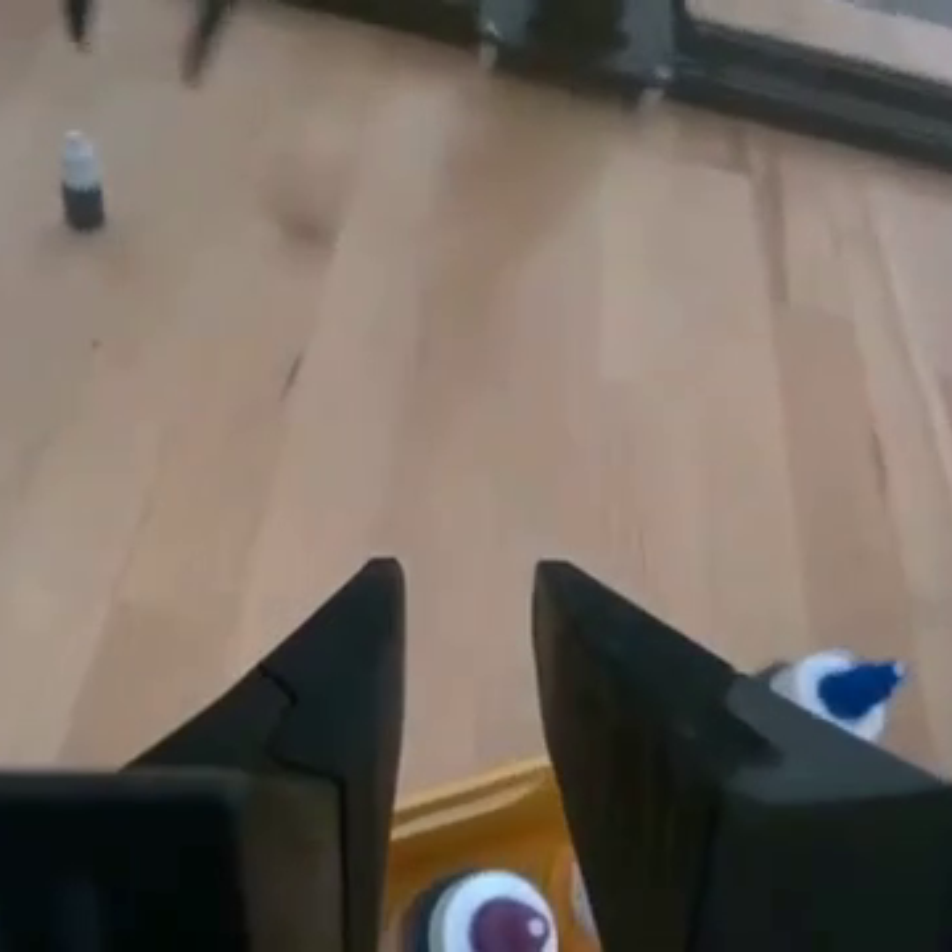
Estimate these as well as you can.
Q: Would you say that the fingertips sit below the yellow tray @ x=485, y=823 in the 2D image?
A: No.
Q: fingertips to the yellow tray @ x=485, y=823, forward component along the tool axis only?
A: 0.122 m ahead.
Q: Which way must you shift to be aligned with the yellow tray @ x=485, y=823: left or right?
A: Right.
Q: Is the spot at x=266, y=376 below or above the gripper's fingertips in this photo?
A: The spot at x=266, y=376 appears above the gripper's fingertips in the photo.
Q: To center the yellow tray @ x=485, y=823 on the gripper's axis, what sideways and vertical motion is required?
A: Go 0.021 m to the right and 0.145 m down.
